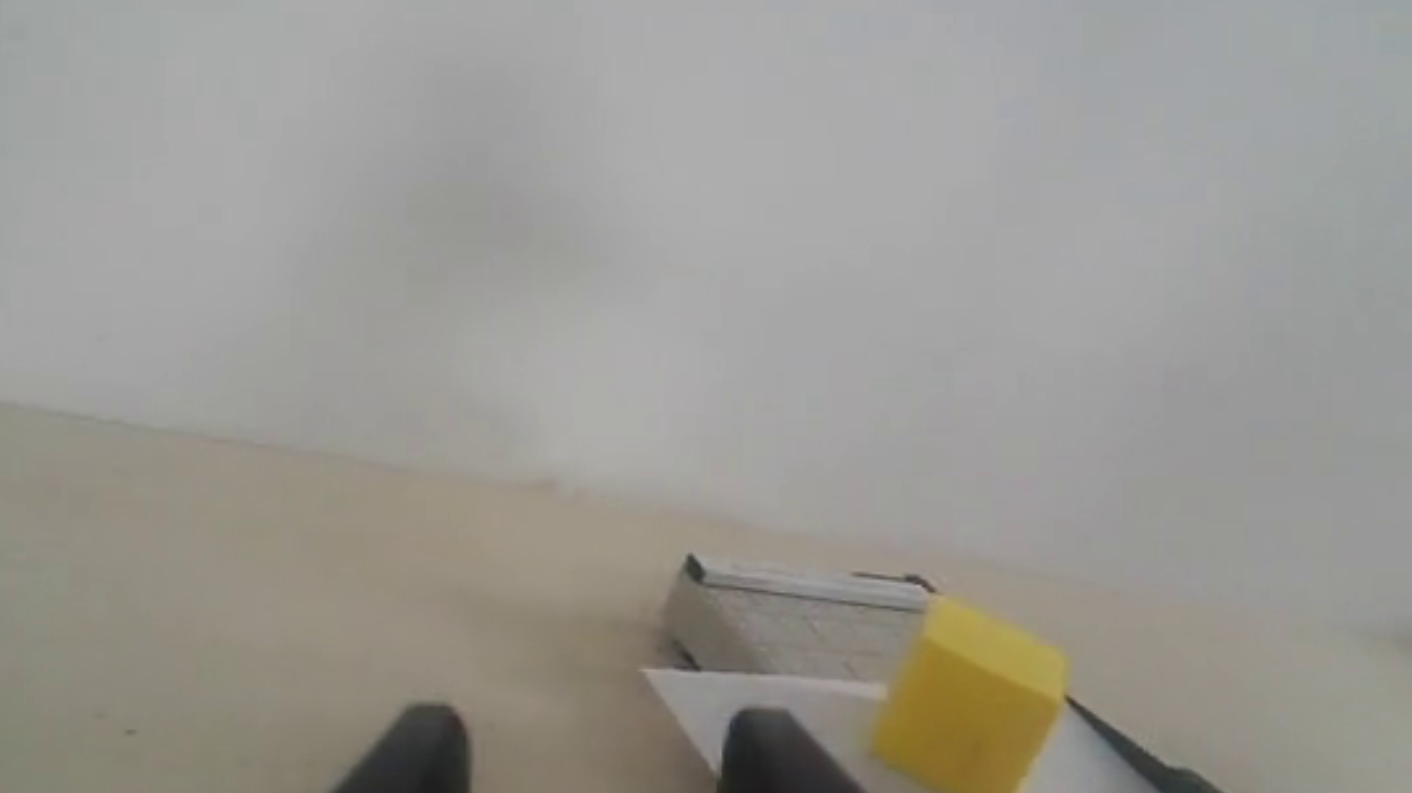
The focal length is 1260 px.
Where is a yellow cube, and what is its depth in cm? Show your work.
Pixel: (976, 699)
Endpoints: (931, 786), (1011, 625)
Span in pixels = sqrt((1011 - 931)**2 + (786 - 625)**2) = 180 px
Real span ~ 8.0 cm
Distance = focal length * real span / span in pixels = 1260 * 8.0 / 180 = 56.0 cm
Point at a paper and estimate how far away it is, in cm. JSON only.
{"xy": [1081, 786], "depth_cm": 58.9}
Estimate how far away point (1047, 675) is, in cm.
53.5
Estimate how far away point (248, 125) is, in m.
0.606
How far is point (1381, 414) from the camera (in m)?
1.065
